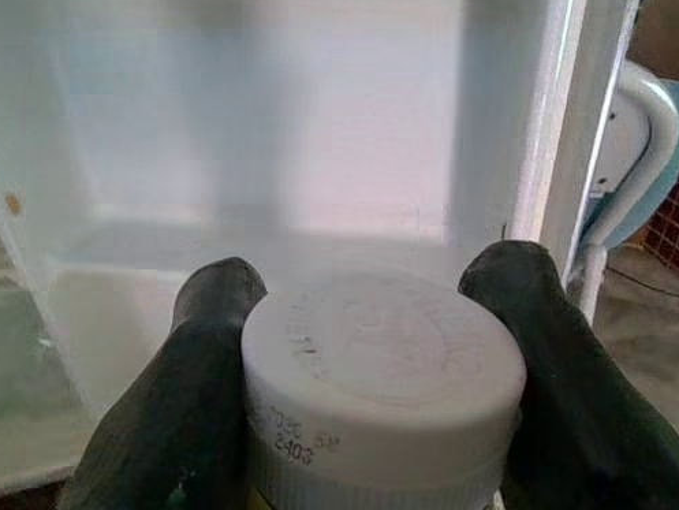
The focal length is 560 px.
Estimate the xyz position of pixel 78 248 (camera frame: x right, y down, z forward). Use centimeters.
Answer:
(-19.2, -0.5, 39.9)

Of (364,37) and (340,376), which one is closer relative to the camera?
(340,376)

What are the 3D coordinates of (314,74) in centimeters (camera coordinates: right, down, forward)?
(-1.6, -11.1, 34.0)

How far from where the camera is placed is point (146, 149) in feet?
1.295

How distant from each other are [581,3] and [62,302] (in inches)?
14.86

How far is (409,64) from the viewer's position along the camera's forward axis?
1.067 feet

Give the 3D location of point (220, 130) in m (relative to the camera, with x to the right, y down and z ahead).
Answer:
(-0.082, -0.085, 0.376)

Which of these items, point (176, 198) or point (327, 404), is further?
point (176, 198)

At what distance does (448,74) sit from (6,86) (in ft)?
0.888

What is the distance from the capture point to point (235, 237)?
403 millimetres

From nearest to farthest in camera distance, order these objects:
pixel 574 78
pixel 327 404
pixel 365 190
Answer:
pixel 327 404
pixel 574 78
pixel 365 190

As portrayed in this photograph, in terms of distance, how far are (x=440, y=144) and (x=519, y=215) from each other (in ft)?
0.237

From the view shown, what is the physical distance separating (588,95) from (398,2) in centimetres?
11.1

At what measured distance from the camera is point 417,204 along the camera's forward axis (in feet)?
1.227

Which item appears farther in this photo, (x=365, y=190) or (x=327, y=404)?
(x=365, y=190)

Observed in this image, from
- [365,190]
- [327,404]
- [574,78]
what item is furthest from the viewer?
[365,190]

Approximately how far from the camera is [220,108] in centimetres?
36.7

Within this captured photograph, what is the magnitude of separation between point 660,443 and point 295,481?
0.132 ft

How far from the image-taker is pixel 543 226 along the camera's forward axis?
1.004ft

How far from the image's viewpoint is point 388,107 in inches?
13.48

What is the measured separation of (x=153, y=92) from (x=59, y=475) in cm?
54.2

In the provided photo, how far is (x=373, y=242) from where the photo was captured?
1.269 ft

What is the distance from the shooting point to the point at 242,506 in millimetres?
67
